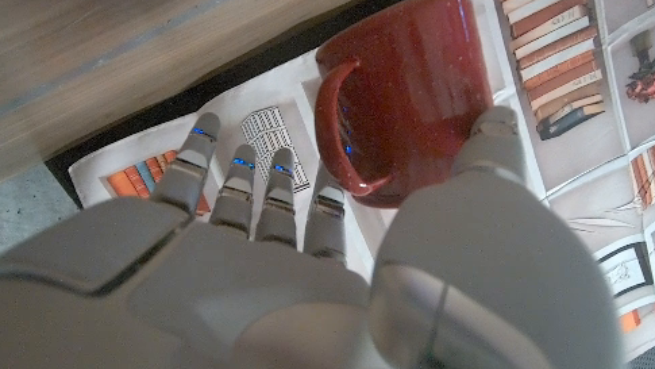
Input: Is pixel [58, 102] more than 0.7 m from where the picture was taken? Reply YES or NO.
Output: NO.
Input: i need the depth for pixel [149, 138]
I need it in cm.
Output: Pixel [149, 138] sits about 46.8 cm away.
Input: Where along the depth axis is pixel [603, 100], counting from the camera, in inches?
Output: It's roughly 20.6 in from the lens.
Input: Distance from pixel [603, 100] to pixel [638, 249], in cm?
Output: 29.6 cm or so.
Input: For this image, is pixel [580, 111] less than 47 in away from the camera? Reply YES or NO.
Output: YES.
